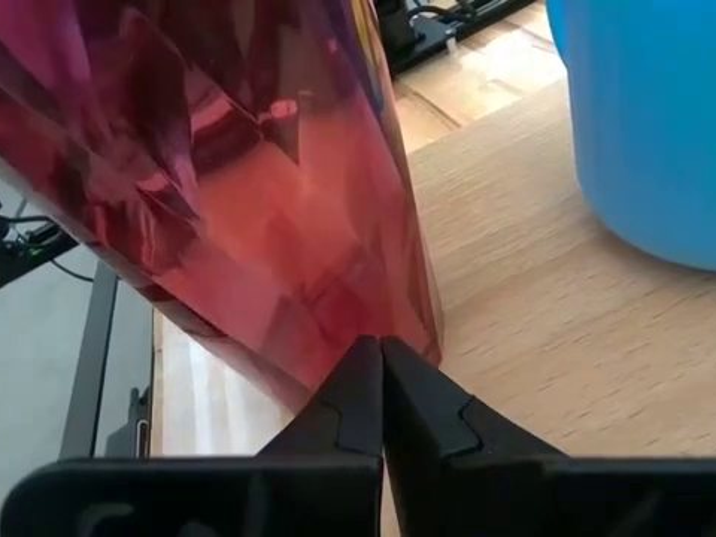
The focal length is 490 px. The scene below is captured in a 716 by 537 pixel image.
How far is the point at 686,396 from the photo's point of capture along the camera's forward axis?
4.44 inches

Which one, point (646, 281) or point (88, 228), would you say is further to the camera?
point (646, 281)

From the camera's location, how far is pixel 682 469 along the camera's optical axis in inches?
1.47

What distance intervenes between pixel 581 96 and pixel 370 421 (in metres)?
0.103

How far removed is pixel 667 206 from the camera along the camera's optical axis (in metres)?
0.121

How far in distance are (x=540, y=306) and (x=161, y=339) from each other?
0.151 meters

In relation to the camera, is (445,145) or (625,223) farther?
(445,145)

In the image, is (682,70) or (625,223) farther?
(625,223)

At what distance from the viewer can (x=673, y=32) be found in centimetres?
9.5

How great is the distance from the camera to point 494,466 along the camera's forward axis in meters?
0.049

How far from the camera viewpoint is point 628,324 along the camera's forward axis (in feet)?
0.424

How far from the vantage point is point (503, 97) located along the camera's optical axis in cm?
50.9

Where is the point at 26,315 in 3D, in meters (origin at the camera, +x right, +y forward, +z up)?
(-1.605, 2.266, -0.226)

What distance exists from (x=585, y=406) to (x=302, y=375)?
69mm

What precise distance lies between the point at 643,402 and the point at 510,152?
0.109 metres

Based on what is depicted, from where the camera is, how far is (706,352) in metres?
0.118

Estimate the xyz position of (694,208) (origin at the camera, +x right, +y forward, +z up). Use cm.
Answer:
(7.9, 11.7, 1.4)
